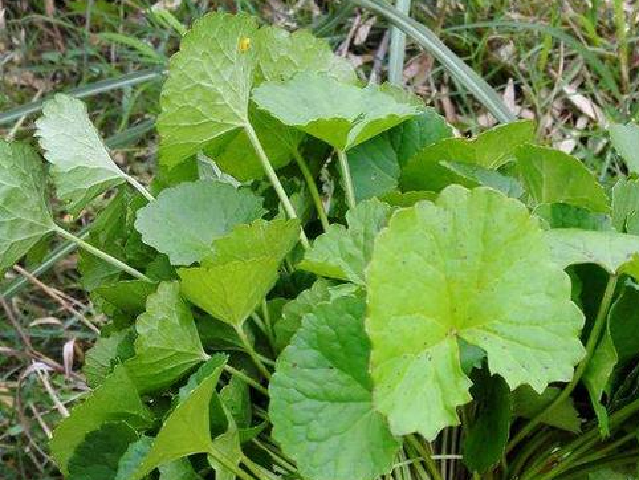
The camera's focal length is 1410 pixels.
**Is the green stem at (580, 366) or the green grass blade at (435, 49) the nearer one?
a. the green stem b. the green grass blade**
a. the green stem

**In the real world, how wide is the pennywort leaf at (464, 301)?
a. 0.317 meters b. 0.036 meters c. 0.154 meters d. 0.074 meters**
d. 0.074 meters

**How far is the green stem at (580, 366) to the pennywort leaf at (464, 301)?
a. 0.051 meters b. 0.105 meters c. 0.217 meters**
a. 0.051 meters

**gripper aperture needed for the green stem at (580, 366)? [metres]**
0.003 meters

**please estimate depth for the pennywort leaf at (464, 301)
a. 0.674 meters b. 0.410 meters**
b. 0.410 meters

